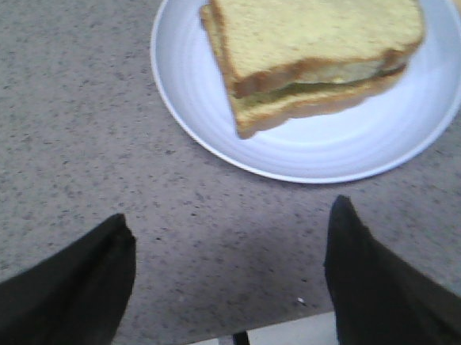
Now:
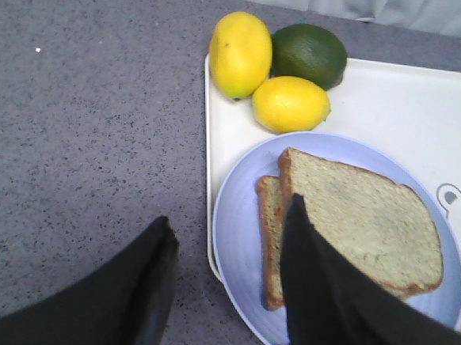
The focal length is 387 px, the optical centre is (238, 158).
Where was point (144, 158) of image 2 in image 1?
out of view
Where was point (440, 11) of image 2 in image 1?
out of view
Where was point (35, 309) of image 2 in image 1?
on the gripper
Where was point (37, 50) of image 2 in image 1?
out of view
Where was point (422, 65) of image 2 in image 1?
out of view
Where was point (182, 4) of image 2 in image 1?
out of view
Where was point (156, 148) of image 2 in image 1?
out of view
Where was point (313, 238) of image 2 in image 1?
on the gripper
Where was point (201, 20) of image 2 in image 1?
out of view
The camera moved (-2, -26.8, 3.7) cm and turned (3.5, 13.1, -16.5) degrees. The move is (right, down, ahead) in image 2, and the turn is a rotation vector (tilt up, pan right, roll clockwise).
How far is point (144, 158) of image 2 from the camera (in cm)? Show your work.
Same point in image 1: out of view, so can't triangulate
Estimated depth ≈ 36.1 cm
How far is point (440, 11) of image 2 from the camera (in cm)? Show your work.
Same point in image 1: out of view, so can't triangulate
Estimated depth ≈ 51.3 cm
